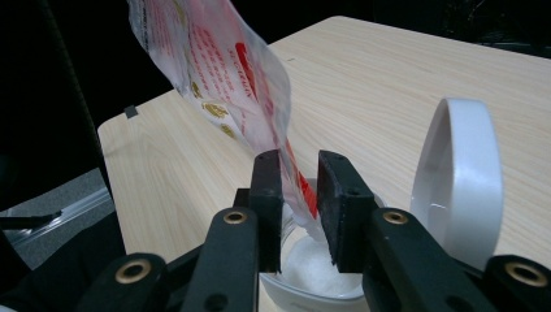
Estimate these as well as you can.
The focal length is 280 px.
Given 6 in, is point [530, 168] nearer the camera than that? no
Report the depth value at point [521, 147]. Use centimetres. ~29.6 cm
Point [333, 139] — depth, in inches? ~14.3 in
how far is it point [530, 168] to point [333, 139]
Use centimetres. ~20.0 cm
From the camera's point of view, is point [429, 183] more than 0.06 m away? yes
